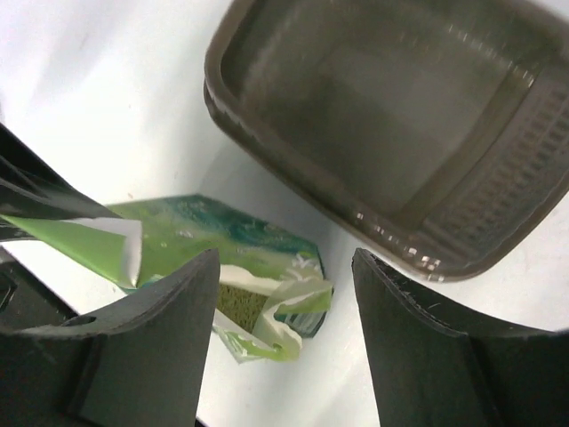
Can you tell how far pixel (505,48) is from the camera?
I'd estimate 14.1 in.
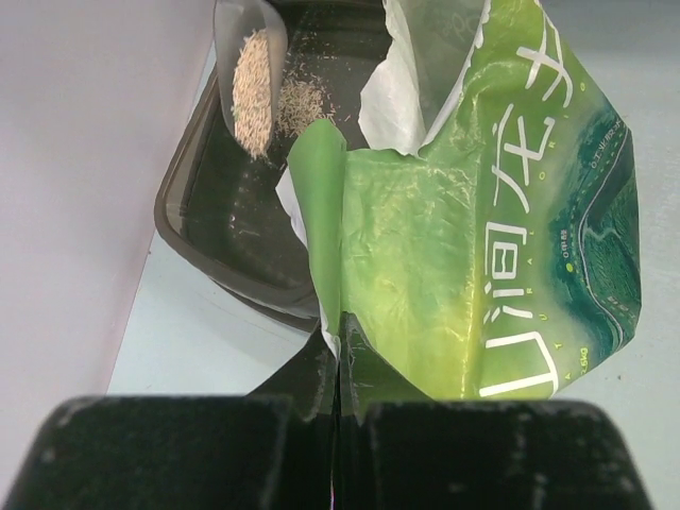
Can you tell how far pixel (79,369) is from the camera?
I'd estimate 22.0 in.
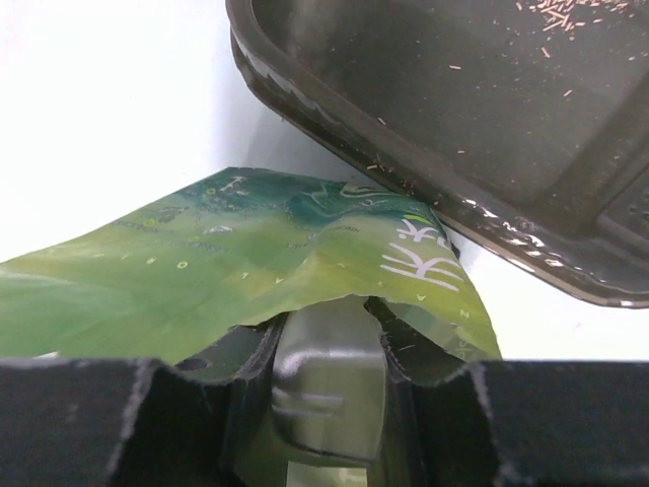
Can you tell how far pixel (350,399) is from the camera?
I'd estimate 3.2 in.
